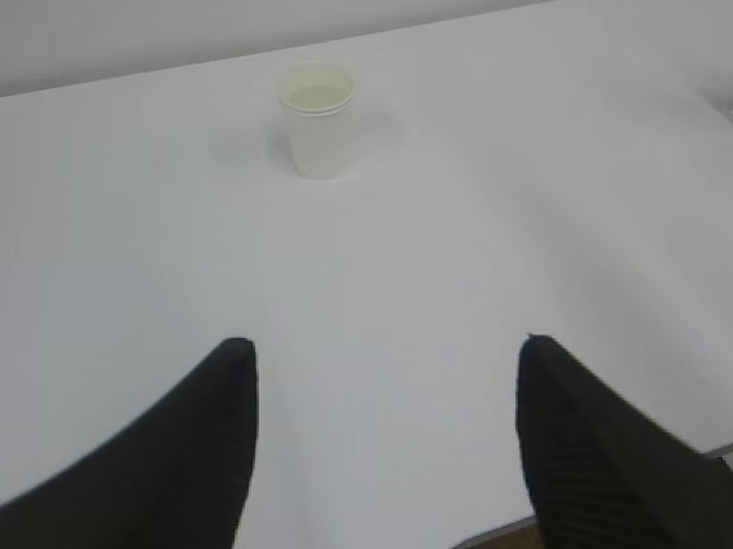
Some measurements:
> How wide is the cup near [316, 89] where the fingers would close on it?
0.056 meters
